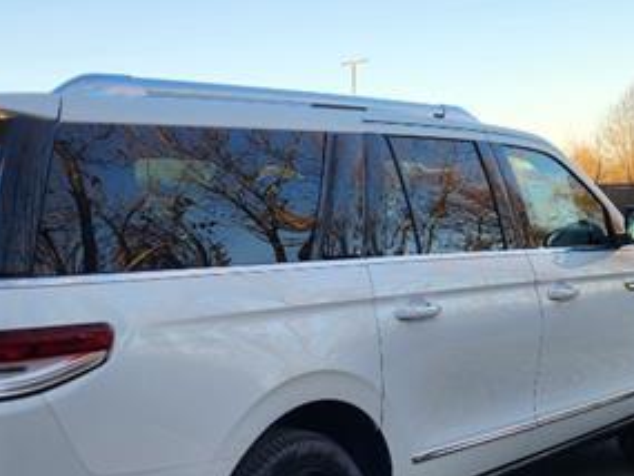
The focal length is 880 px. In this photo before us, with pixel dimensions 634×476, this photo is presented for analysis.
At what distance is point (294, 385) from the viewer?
266cm

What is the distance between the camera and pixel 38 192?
2178 millimetres

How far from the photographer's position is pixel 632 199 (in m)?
13.7

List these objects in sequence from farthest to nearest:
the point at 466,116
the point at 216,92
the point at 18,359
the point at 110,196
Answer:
1. the point at 466,116
2. the point at 216,92
3. the point at 110,196
4. the point at 18,359

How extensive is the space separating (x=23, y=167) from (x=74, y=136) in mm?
189

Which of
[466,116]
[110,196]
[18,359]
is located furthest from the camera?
[466,116]

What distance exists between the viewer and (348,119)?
324 cm

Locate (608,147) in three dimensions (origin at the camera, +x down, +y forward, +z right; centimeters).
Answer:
(-399, 4315, 1309)

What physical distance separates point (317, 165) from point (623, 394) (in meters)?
2.42

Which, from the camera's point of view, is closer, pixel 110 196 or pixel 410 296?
pixel 110 196

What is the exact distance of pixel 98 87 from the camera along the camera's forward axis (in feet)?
8.49

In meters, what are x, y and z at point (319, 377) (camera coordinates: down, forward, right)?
(0.43, 2.75, 0.00)

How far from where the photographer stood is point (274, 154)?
290 cm

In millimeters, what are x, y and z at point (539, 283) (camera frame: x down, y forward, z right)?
(201, 3921, 931)

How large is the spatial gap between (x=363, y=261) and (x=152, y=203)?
0.88 metres

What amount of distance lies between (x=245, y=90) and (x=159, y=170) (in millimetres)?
586

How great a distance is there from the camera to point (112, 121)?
2420mm

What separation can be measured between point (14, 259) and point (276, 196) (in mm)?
1009

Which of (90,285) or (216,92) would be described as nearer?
(90,285)

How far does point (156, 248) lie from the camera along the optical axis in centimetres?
241

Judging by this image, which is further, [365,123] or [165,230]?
[365,123]

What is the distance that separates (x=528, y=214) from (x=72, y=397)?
2565 millimetres

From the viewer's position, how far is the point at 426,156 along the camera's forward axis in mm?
3572
